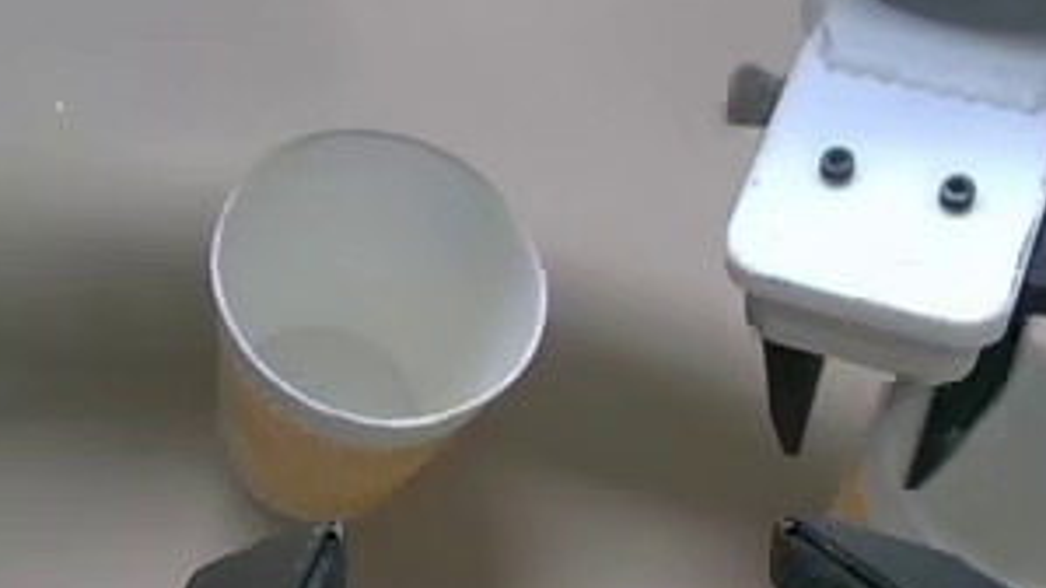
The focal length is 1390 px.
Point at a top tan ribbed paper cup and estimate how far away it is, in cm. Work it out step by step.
Pixel: (383, 295)
Edges: (367, 136), (393, 492)
Span in pixels = sqrt((393 - 367)**2 + (492 - 136)**2) = 357 px
Physical span ~ 8.0 cm
Distance = focal length * physical span / span in pixels = 1390 * 8.0 / 357 = 31.1 cm
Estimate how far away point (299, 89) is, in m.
0.41
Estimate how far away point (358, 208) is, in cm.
31.8
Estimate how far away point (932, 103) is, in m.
0.23
